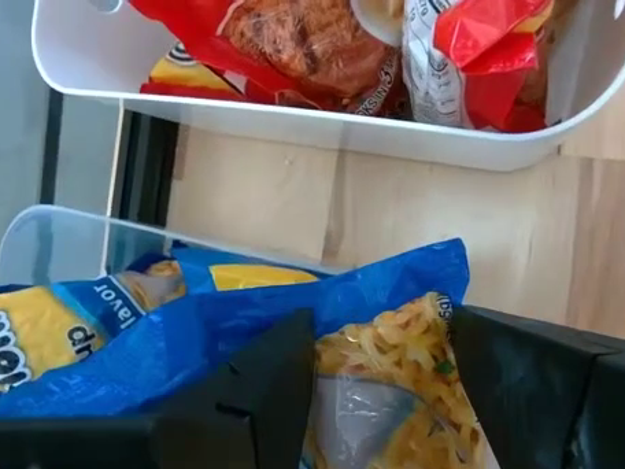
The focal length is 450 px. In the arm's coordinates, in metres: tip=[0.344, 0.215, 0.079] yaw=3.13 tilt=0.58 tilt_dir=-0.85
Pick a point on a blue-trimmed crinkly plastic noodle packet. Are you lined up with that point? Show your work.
Blue-trimmed crinkly plastic noodle packet: at (372, 364)
Spot straight below the gripper: (383, 328)
Error right in the image ≈ 0.001 m
Error up in the image ≈ -0.007 m
Image right, in the arm's axes = (cos(yaw), sin(yaw)) = (cos(3.13), sin(3.13)) = (-1.000, 0.012)
Image up, in the arm's axes = (-sin(yaw), cos(yaw)) = (-0.012, -1.000)
Move = error right × image right + error up × image up = 0.001 × (-1.000, 0.012) + (-0.007) × (-0.012, -1.000) = (-0.001, 0.007) m
New position = tip + move = (0.344, 0.215) + (-0.001, 0.007) = (0.343, 0.222) m
Distance to move = √((-0.001)² + 0.007²) = 0.007 m
Lined up (within 0.02 m)? 0.007 < 0.02, so yes
